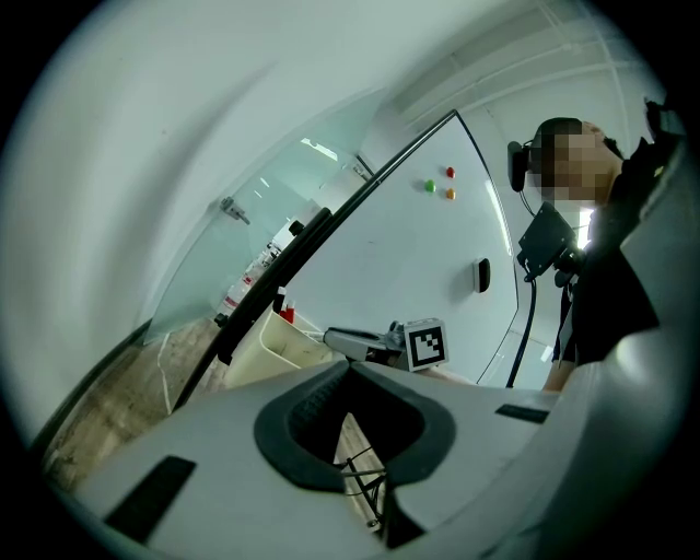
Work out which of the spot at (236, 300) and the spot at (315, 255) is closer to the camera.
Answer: The spot at (315, 255).
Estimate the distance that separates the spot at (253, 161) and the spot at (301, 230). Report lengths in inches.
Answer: About 29.7 in.
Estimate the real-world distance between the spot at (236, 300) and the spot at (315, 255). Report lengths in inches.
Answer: About 65.9 in.
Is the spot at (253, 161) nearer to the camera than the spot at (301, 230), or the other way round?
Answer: The spot at (301, 230).
